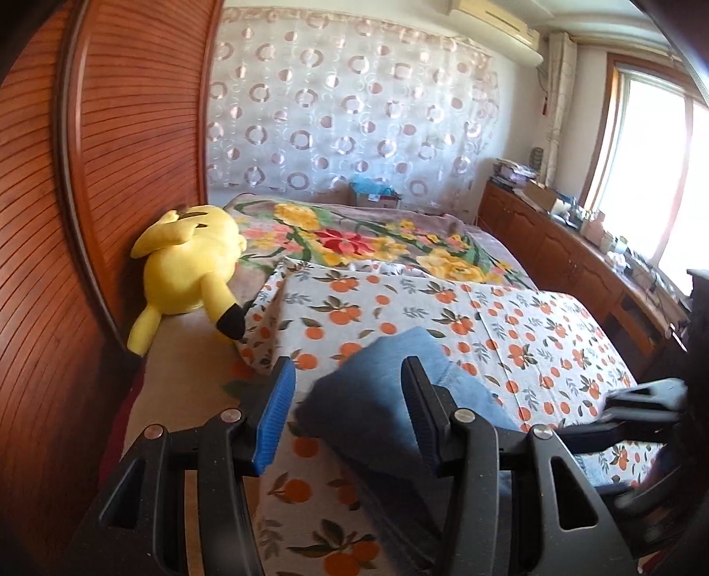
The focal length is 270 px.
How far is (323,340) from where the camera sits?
30.0cm

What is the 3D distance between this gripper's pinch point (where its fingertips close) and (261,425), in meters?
0.065

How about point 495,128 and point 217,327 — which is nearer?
point 217,327

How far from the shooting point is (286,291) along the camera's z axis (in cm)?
35.5

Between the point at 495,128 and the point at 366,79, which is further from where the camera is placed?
the point at 495,128

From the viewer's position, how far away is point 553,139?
1.416 m

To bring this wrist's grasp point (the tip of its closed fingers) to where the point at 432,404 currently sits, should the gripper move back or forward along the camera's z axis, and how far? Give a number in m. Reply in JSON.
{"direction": "back", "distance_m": 0.050}

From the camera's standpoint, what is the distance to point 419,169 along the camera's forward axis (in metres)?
1.888

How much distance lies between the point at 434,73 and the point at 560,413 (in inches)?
84.38

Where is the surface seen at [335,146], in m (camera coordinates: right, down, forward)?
(-0.087, -1.068, 1.730)

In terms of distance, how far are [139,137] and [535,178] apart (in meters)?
2.443

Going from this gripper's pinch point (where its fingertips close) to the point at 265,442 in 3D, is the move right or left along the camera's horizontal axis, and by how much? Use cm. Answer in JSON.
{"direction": "left", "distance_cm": 2.4}

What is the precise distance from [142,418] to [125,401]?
0.064m

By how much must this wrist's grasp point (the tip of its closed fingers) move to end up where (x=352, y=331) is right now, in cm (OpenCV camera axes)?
(0.7, 0.5, 18.8)

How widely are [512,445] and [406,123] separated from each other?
2099 millimetres

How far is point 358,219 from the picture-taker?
122.6cm

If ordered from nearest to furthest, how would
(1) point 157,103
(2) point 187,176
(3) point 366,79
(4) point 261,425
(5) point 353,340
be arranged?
(4) point 261,425, (5) point 353,340, (1) point 157,103, (2) point 187,176, (3) point 366,79

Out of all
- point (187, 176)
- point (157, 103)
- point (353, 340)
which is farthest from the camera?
point (187, 176)

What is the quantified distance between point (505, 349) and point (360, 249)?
0.742m

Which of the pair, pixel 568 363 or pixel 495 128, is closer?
pixel 568 363

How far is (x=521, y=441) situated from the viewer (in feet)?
0.201

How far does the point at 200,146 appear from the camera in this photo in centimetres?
80.6

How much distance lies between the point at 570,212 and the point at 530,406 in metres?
1.939

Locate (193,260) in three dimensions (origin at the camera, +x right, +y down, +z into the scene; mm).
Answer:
(-314, -76, 491)

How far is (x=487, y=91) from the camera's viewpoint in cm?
147.9

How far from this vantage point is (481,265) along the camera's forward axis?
1.128 meters

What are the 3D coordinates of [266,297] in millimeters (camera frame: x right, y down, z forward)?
(-191, -2, 631)
